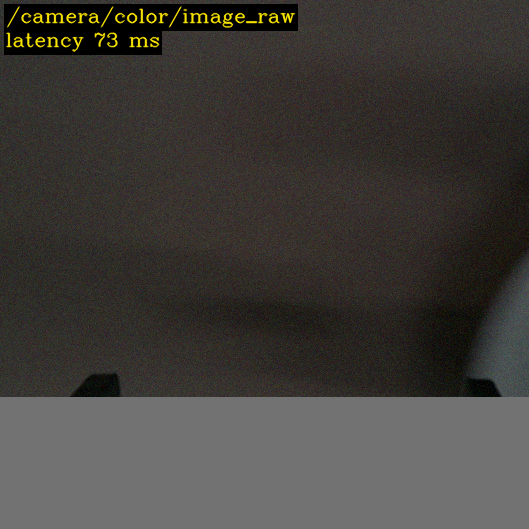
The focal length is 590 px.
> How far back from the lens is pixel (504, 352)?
19.1 centimetres
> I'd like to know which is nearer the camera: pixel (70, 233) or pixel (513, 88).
Pixel (513, 88)
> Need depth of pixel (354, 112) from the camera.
18.5 centimetres
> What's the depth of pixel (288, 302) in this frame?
21.2 centimetres
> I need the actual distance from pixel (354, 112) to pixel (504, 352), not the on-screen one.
9.6 centimetres
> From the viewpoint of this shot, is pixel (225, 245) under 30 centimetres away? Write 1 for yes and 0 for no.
1
